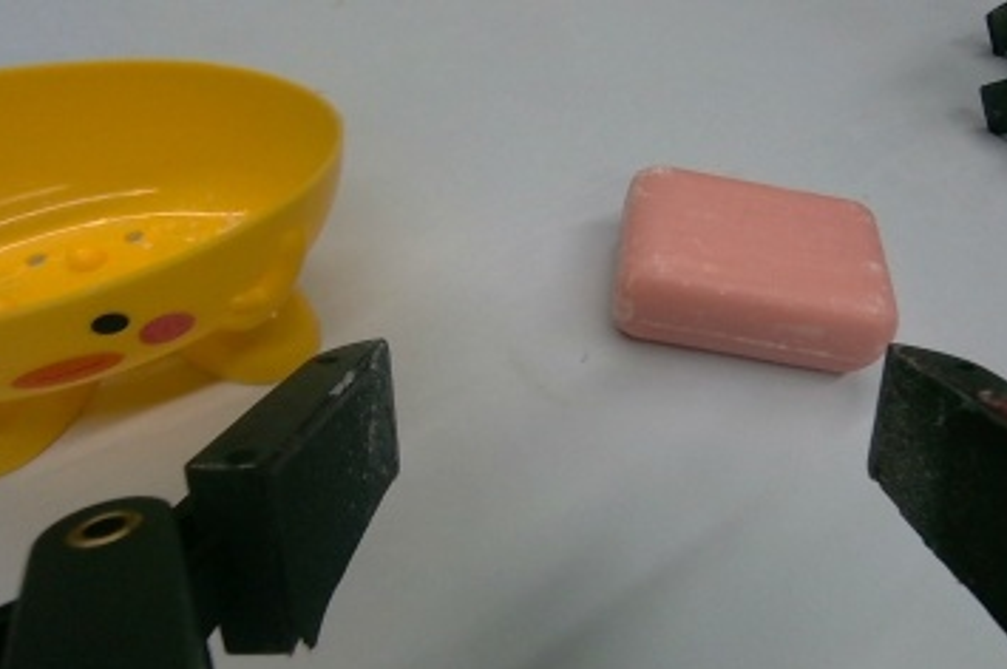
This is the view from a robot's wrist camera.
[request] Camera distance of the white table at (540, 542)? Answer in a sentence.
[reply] The distance between the lens and the white table is 5.7 inches.
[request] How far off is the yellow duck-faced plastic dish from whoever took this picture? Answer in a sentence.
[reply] Along the camera's viewing axis, the yellow duck-faced plastic dish is 5.9 inches out.
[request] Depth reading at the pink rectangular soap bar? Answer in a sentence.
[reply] Along the camera's viewing axis, the pink rectangular soap bar is 6.6 inches out.
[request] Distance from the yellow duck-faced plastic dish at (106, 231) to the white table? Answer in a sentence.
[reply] Measured point to point, the white table and the yellow duck-faced plastic dish are 5.2 inches apart.
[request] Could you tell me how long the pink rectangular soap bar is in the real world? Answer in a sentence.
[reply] Based on the photo, the length of the pink rectangular soap bar is estimated at 3.0 inches.
